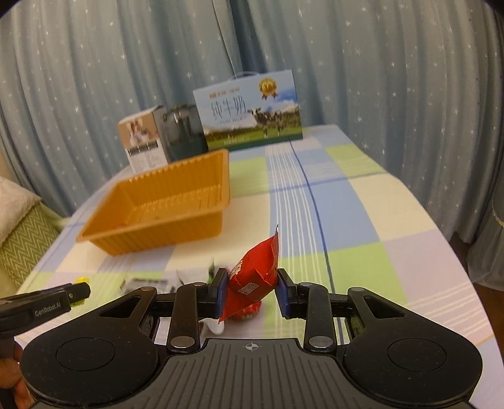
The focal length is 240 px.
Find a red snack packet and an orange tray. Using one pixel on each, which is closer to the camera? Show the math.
Red snack packet: pixel (252, 278), depth: about 12.4 cm
Orange tray: pixel (174, 203), depth: about 46.1 cm
Depths: 12.4 < 46.1
Closer: red snack packet
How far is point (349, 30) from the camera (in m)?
0.563
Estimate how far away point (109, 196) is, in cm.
42.2
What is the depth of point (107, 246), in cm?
33.6
